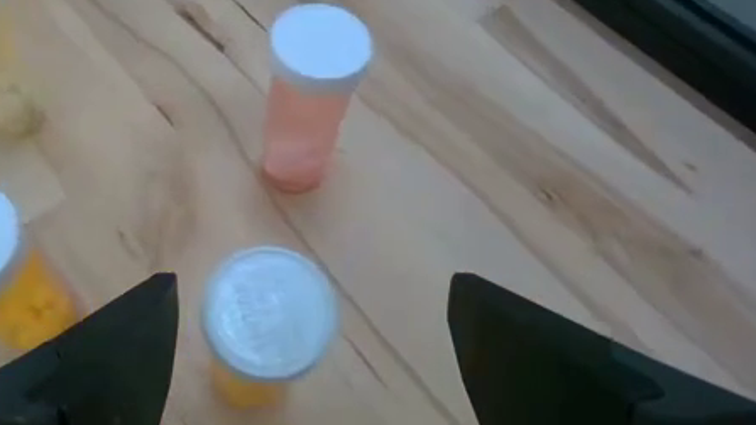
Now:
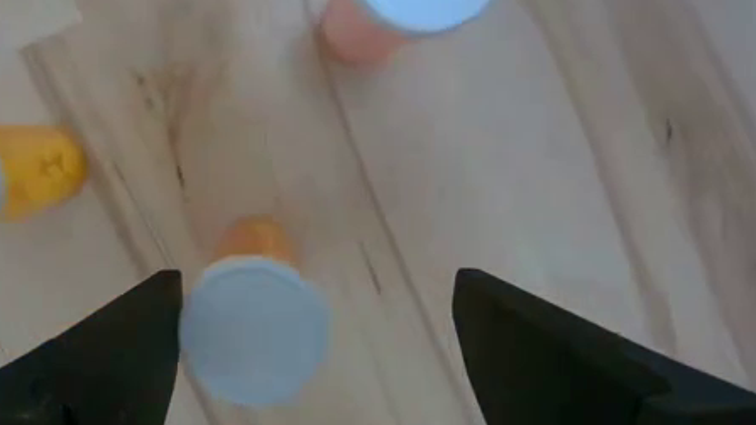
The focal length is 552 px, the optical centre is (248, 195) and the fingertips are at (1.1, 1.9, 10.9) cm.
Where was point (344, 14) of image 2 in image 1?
[278, 109]
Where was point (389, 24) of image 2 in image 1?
[309, 78]
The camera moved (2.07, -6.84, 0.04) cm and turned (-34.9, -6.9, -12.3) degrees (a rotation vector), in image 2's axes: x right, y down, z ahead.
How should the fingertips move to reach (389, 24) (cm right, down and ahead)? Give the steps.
Match in image 1: (309, 78)
Lens distortion: small
Corrected for the turn = (309, 78) rotated by (34.9, 6.9, 12.3) degrees = (503, -366)
Shift in y = -366 - 24 = -390 px
Pixels from centre = -366 - 195 = -561 px
Depth = (focal length · move down - pixels from centre · move ahead) / shift = (552 · (-6.84) - (-561) · 0.04) / (-390) = (-3775.68 - (-22.44)) / (-390) = -3753.24 / (-390) = 9.6 cm
Right of the camera = (x - centre x) · depth / focal length = (389 - 248) · 9.6 / 552 = 2.5 cm
Down from the camera = (y - centre y) · depth / focal length = (24 - 195) · 9.6 / 552 = -3.0 cm
From the fingertips = (right, down, depth) - fingertips = (2.5, -3.0, 9.6) - (1.1, 1.9, 10.9) = (1.4, -4.9, -1.3) cm
Between the fingers? no
